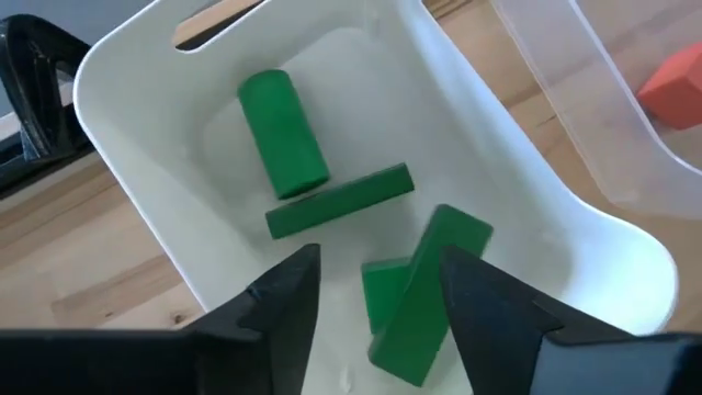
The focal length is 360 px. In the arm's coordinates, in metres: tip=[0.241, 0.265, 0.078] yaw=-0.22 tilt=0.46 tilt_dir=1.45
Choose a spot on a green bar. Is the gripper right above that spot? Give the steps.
Green bar: at (428, 290)
Where the gripper would land: (380, 252)
Offset right in the picture: about 0.018 m
Offset up in the picture: about -0.013 m
Picture right, in the arm's axes = (cos(yaw), sin(yaw)) = (cos(-0.22), sin(-0.22)) = (0.976, -0.218)
Picture up, in the arm's axes = (-sin(yaw), cos(yaw)) = (0.218, 0.976)
Move = offset right * picture right + offset up * picture up = 0.018 * (0.976, -0.218) + (-0.013) * (0.218, 0.976) = (0.015, -0.017) m
Goal = tip + move = (0.241, 0.265) + (0.015, -0.017) = (0.256, 0.248) m
Length of the move = sqrt(0.015^2 + (-0.017)^2) = 0.023 m
Lined up (within 0.02 m)? 0.023 >= 0.02, so no
